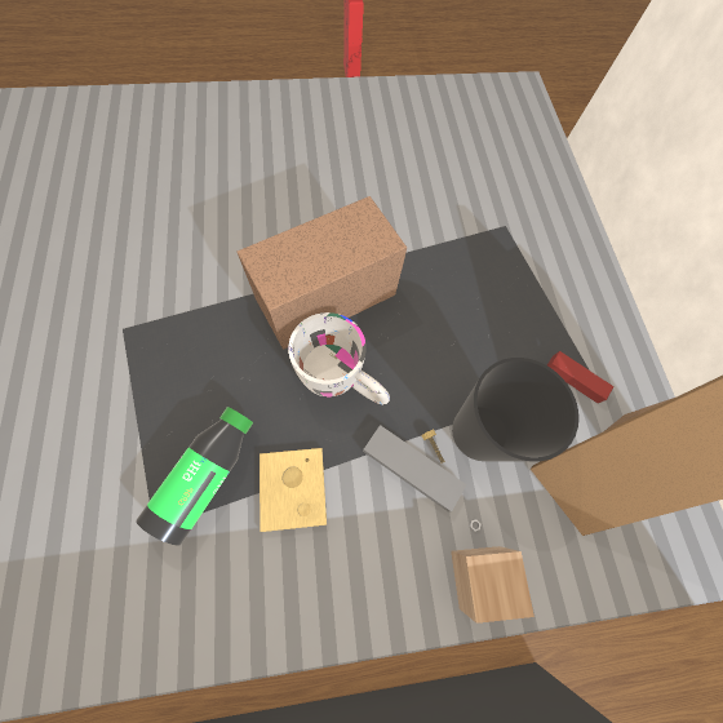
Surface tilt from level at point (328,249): 0°
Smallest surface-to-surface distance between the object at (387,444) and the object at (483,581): 3.5 cm
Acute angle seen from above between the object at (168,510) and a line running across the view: 61°
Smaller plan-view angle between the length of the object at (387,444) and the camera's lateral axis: 35°
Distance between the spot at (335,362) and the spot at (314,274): 10.7 cm
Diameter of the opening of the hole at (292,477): 2.1 cm
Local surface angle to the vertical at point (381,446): 90°
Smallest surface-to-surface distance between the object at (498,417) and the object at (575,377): 8.0 cm
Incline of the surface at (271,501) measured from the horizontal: 0°
